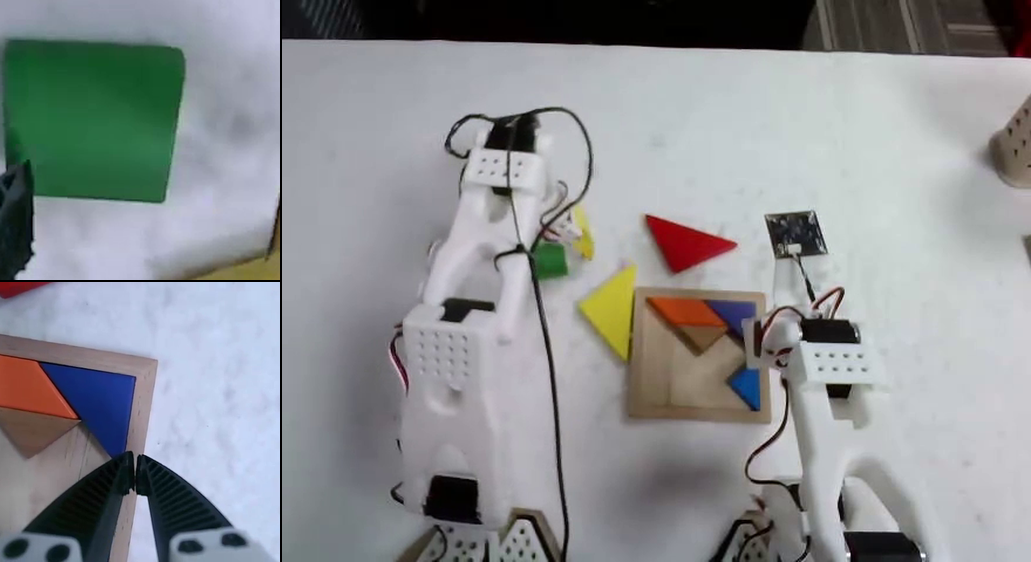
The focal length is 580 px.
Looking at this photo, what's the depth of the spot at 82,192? Close to 127 mm.
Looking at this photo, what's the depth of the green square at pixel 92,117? Close to 119 mm.
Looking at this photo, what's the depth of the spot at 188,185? Close to 145 mm.
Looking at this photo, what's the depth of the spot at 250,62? Close to 126 mm.
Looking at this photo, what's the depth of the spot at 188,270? Close to 160 mm.
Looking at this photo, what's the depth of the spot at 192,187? Close to 145 mm.
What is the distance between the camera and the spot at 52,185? Depth: 124 mm.
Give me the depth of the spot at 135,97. It's 118 mm away.
